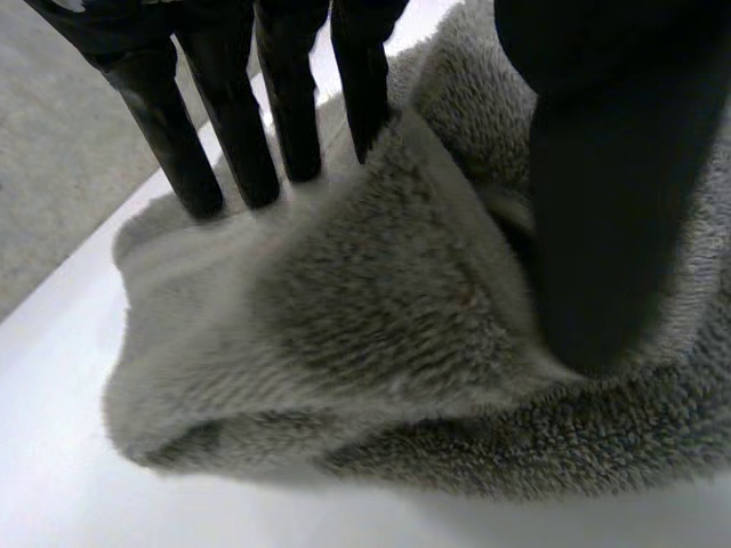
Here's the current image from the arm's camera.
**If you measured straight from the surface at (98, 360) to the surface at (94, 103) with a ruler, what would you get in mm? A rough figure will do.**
About 336 millimetres.

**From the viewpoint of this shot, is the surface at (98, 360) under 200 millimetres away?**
No.

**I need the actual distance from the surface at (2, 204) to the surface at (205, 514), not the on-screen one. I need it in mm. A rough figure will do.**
About 468 millimetres.

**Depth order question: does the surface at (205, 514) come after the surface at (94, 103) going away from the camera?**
No.

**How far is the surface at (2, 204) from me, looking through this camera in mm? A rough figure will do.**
About 494 millimetres.

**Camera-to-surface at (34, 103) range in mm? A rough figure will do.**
About 486 millimetres.

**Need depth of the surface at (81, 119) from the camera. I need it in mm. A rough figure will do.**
About 515 millimetres.

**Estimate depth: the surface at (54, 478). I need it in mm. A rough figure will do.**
About 285 millimetres.

